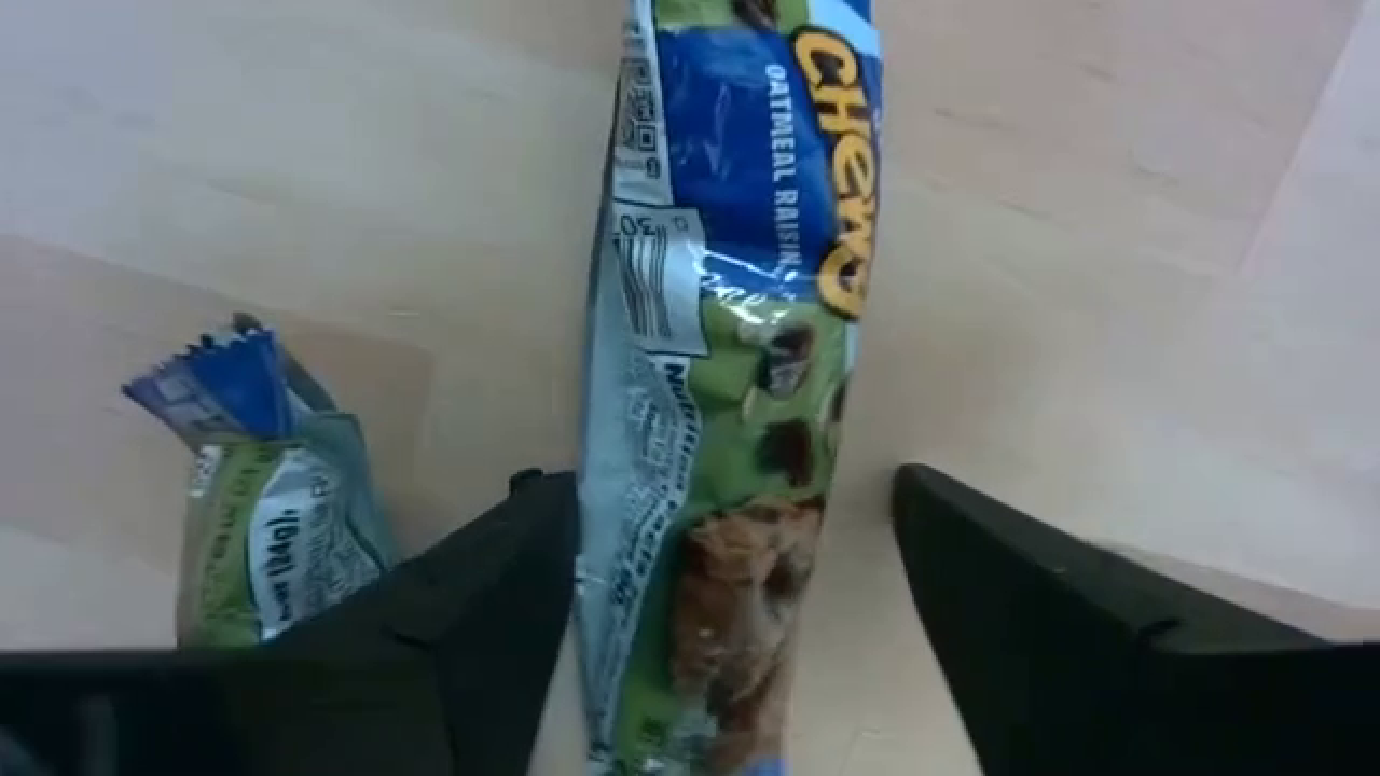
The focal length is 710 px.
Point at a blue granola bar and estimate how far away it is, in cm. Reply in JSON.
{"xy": [723, 324], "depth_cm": 8.0}
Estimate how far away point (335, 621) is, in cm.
6.1
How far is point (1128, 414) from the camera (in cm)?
10.8
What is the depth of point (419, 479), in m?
0.105
